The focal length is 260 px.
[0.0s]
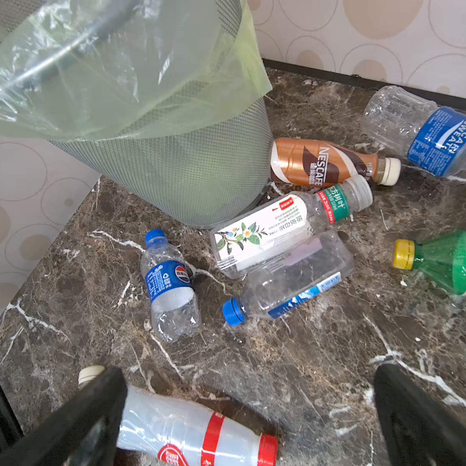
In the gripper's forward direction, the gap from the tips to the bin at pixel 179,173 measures 20.8 cm.
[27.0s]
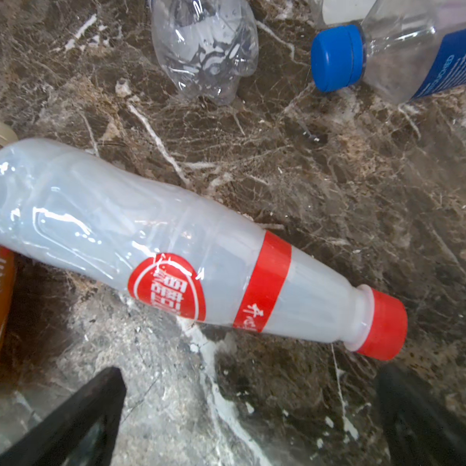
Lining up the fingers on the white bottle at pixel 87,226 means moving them 7.1 cm to the left and 3.7 cm up.
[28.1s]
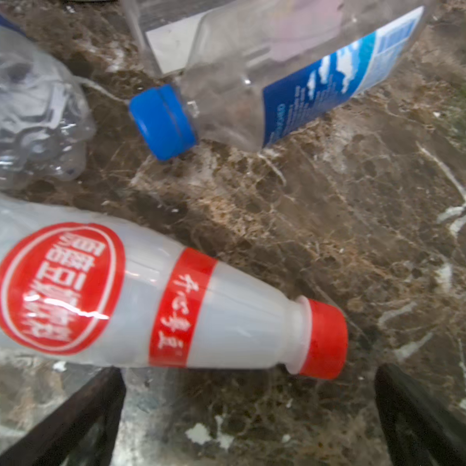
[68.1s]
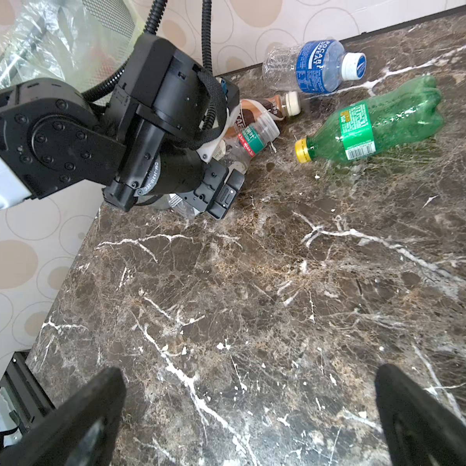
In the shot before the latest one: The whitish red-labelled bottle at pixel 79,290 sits 6.3 cm from the gripper's fingertips.
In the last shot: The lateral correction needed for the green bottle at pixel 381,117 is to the right.
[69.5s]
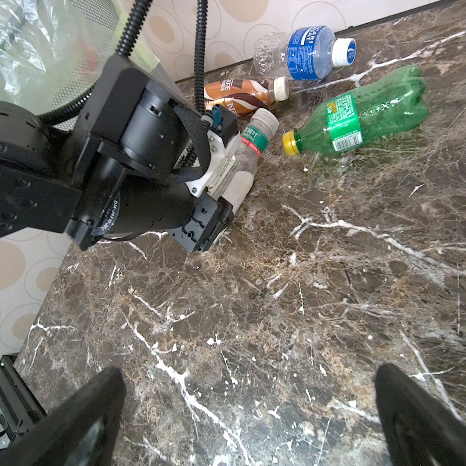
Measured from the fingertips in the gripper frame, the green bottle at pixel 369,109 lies 13.4 cm to the right, 6.9 cm up and 24.6 cm forward.
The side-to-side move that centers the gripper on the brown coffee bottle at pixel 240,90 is 0.9 cm to the left.
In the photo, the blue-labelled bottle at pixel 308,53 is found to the right of the gripper.
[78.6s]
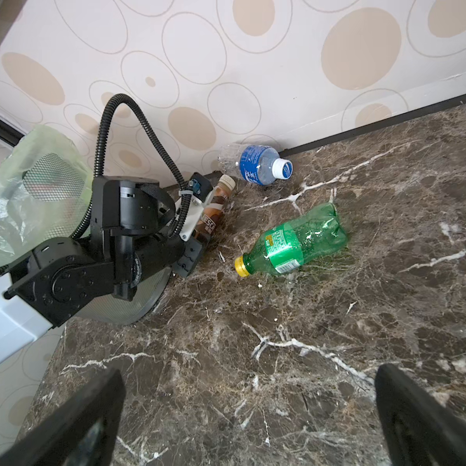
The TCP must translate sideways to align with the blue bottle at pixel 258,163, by 1.9 cm to the right.
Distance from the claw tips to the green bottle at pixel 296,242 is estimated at 24.9 cm.
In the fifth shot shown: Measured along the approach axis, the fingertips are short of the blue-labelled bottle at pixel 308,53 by 37.1 cm.
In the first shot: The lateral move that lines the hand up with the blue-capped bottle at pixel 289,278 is 4.7 cm to the right.
